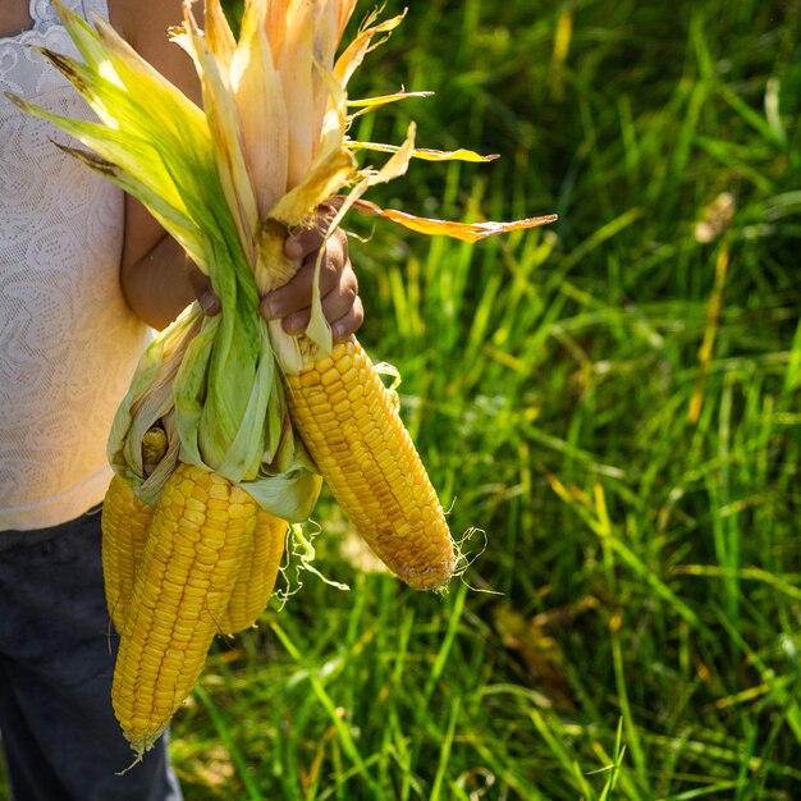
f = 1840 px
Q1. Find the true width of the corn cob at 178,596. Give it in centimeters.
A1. 5.4

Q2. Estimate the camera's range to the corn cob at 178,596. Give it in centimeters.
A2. 105.1

